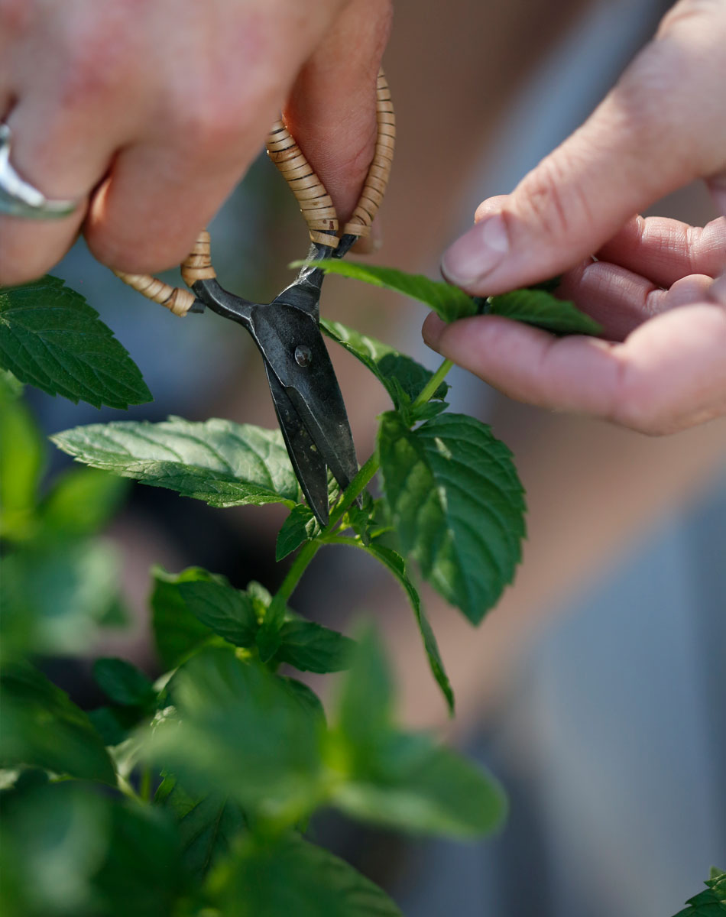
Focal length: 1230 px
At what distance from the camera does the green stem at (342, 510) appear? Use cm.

24.6 cm

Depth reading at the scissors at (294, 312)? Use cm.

26.1 cm

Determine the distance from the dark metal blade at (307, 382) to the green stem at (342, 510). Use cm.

3.1 cm

